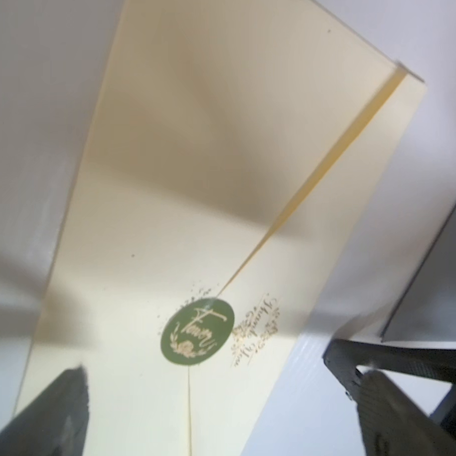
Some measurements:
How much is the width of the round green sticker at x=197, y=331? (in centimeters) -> The round green sticker at x=197, y=331 has a width of 3.0 cm.
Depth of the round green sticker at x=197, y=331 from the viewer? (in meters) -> The estimated depth of the round green sticker at x=197, y=331 from the camera is 0.128 m.
